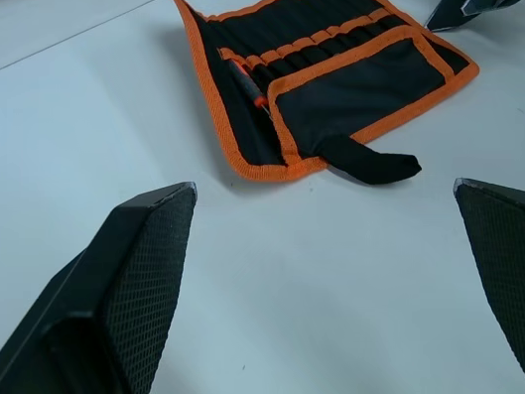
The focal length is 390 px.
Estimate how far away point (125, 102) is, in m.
0.25
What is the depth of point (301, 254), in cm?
19.0
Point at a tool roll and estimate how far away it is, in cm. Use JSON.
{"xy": [344, 66], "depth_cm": 27.7}
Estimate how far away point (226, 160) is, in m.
0.22
